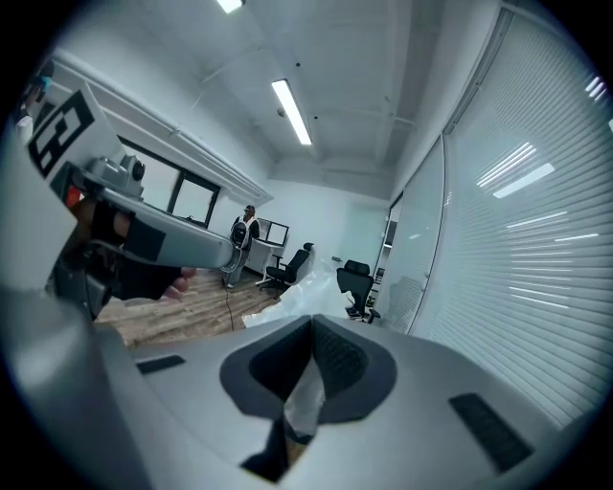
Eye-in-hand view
Operator: For the log: distance between the spot at pixel [415, 127] and the spot at pixel [370, 141]? Answer in metres. Round it.
Robot: 1.1
Operator: Kindly provide the distance between the spot at pixel [296, 177] and the spot at pixel [363, 189]. Answer in metres. Round it.
Robot: 1.7
Operator: Now find how far the spot at pixel [217, 130] is from the spot at pixel [225, 305]. Answer in metres. Round it.
Robot: 3.0
Operator: The spot at pixel [370, 141] and the spot at pixel [225, 305]: which of them is farther from the lens?
Robot: spot at pixel [370, 141]
